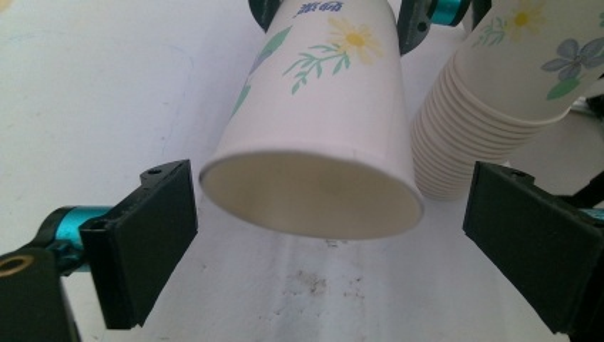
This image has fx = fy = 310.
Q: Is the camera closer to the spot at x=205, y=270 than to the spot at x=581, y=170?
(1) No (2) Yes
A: 2
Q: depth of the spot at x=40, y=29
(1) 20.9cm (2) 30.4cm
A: 2
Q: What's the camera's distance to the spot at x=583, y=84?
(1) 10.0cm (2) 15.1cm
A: 2
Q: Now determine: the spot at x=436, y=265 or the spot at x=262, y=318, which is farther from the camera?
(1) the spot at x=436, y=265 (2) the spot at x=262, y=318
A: 1
